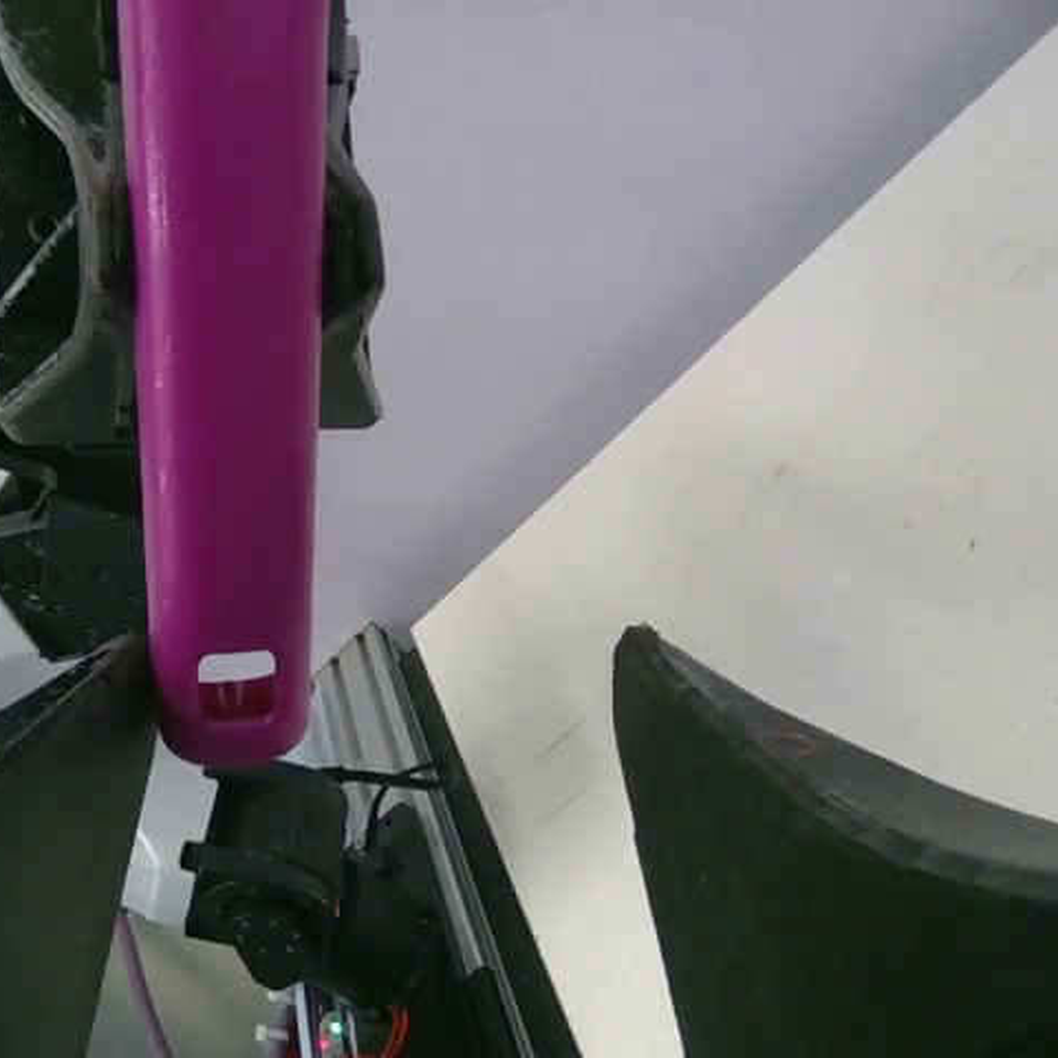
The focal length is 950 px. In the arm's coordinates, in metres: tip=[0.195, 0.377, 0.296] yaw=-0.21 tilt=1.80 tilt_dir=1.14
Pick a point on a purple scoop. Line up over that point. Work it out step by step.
Purple scoop: pixel (219, 56)
Going straight down, the gripper lands: below the image
Gap right in the image ≈ 0.044 m
Gap up in the image ≈ 0.002 m
Image right, in the arm's axes = (cos(yaw), sin(yaw)) = (cos(-0.21), sin(-0.21)) = (0.978, -0.208)
Image up, in the arm's axes = (-sin(yaw), cos(yaw)) = (0.208, 0.978)
Move = gap right × image right + gap up × image up = 0.044 × (0.978, -0.208) + 0.002 × (0.208, 0.978) = (0.043, -0.007) m
New position = tip + move = (0.195, 0.377) + (0.043, -0.007) = (0.238, 0.370) m
Length of the move = √(0.043² + (-0.007)²) = 0.044 m
Already lined up (within 0.02 m)? 0.044 ≥ 0.02, so no
